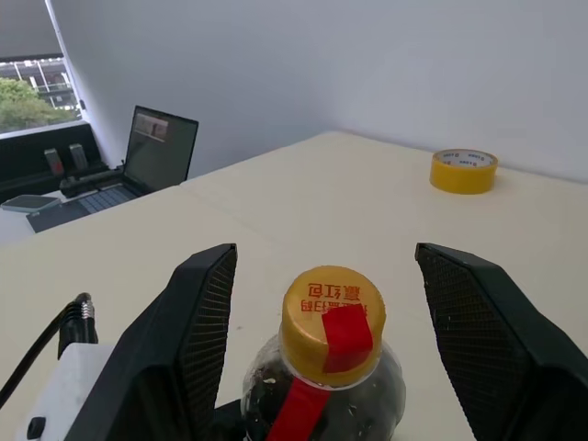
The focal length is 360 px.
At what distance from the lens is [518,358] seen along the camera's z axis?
6.1 centimetres

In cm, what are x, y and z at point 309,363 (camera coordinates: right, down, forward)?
(0.5, 3.6, 9.1)

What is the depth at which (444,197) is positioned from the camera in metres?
0.542

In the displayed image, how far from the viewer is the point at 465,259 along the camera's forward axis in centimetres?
8.4

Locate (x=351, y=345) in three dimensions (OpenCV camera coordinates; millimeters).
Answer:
(15, 30, 87)

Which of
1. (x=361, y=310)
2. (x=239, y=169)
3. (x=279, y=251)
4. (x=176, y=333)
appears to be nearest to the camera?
(x=176, y=333)

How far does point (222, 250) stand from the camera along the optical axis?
0.091m

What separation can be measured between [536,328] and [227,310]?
2.48 inches

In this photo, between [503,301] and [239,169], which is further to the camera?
[239,169]

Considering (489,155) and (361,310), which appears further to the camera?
(489,155)

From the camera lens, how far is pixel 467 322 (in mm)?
76

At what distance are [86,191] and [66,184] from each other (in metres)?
0.050

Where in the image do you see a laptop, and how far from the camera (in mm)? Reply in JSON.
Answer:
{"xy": [151, 152], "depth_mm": 914}

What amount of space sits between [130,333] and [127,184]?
0.968 metres

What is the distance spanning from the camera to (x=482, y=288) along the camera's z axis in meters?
0.072

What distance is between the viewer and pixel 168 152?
895 mm

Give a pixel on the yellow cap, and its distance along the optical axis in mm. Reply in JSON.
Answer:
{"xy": [333, 308], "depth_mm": 92}

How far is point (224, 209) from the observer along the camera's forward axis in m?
0.556

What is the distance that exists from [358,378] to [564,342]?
51mm
